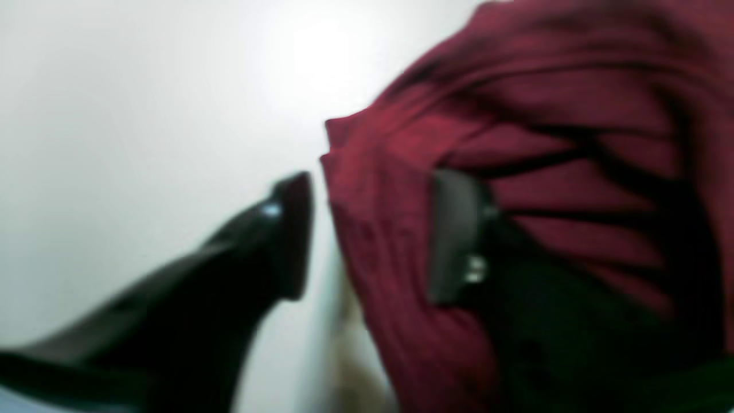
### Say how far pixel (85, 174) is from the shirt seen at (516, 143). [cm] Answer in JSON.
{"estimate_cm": 20.8}

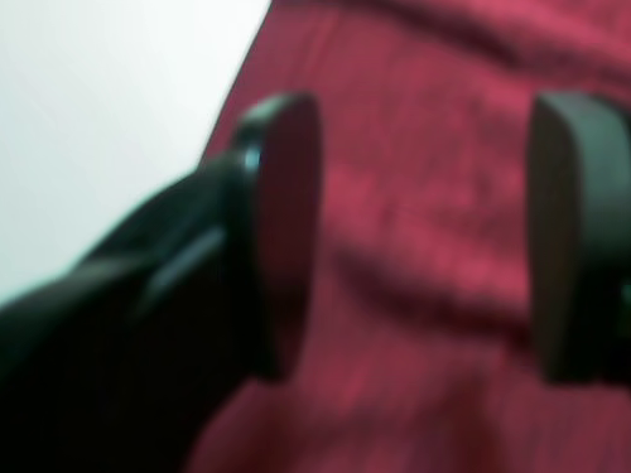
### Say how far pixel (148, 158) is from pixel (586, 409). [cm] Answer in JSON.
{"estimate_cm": 12.5}

